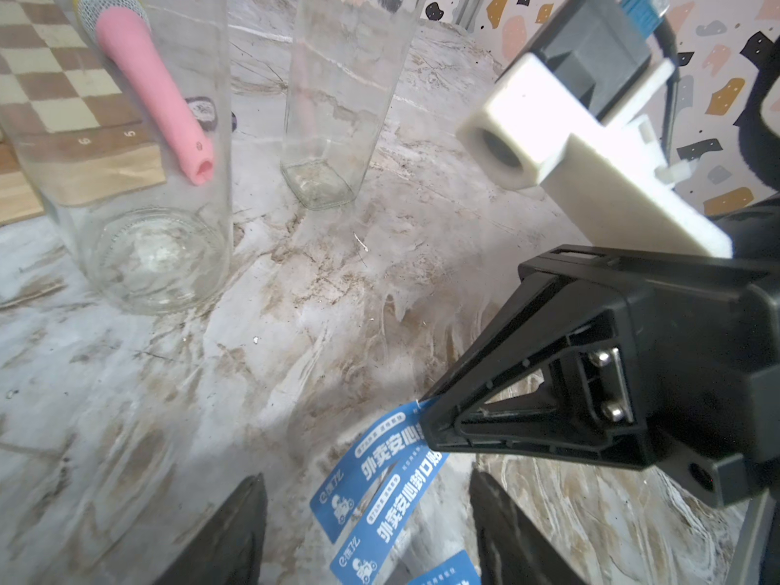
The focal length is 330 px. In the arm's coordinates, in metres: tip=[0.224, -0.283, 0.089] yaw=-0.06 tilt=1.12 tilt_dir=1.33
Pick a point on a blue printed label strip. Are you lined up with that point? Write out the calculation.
Blue printed label strip: at (391, 439)
Where the gripper would land if it went straight down: (340, 504)
Error right in the picture ≈ 0.018 m
Error up in the picture ≈ 0.021 m
Picture right, in the arm's axes = (cos(yaw), sin(yaw)) = (cos(-0.06), sin(-0.06)) = (0.998, -0.060)
Picture up, in the arm's axes = (-sin(yaw), cos(yaw)) = (0.060, 0.998)
Move = error right * picture right + error up * picture up = 0.018 * (0.998, -0.060) + 0.021 * (0.060, 0.998) = (0.019, 0.020) m
New position = tip + move = (0.224, -0.283) + (0.019, 0.020) = (0.243, -0.263) m
Distance to move = sqrt(0.019^2 + 0.020^2) = 0.028 m
Lined up (within 0.02 m)? 0.028 >= 0.02, so no
